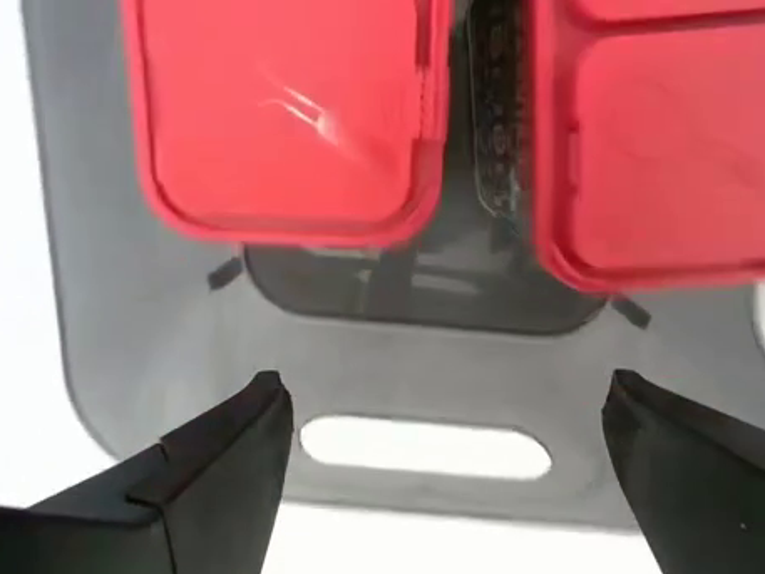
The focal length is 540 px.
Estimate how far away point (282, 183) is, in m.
0.07
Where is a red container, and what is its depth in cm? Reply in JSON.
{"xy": [288, 89], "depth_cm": 7.1}
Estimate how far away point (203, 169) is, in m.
0.07
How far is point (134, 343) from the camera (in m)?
0.18
